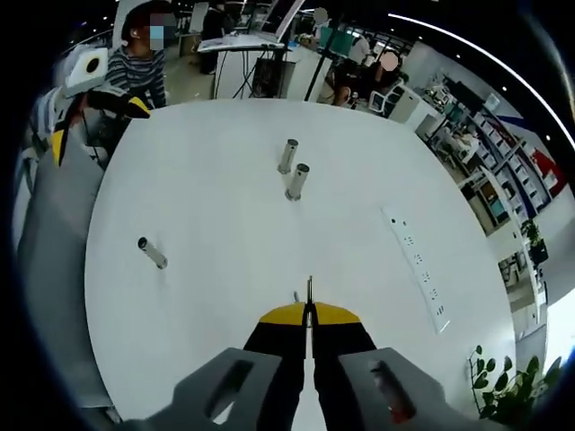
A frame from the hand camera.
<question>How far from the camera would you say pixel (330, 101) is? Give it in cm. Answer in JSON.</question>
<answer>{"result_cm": 186.5}</answer>
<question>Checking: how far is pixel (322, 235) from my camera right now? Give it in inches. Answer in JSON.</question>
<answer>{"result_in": 11.6}</answer>
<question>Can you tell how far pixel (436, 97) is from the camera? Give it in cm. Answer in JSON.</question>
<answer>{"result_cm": 263.9}</answer>
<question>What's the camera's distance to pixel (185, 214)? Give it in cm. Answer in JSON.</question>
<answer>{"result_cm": 24.7}</answer>
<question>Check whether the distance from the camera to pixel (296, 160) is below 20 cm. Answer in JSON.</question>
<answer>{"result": false}</answer>
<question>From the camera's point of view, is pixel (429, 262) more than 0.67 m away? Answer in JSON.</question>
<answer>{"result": false}</answer>
